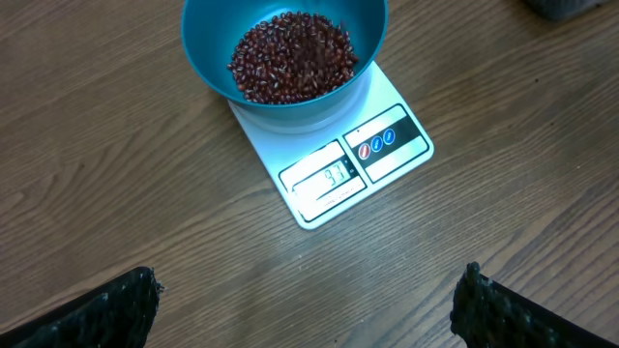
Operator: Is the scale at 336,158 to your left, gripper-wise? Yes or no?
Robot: no
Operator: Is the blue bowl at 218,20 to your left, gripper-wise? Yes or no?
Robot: yes
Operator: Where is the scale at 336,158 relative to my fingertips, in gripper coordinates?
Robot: right: 2.5 centimeters, down: 4.7 centimeters, forward: 21.1 centimeters
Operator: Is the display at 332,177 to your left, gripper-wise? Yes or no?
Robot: no
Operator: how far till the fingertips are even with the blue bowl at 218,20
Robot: about 25.3 centimeters
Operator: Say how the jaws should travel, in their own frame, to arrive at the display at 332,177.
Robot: right: 2.1 centimeters, down: 6.3 centimeters, forward: 20.0 centimeters
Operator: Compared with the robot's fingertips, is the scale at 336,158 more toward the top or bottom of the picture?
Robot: top
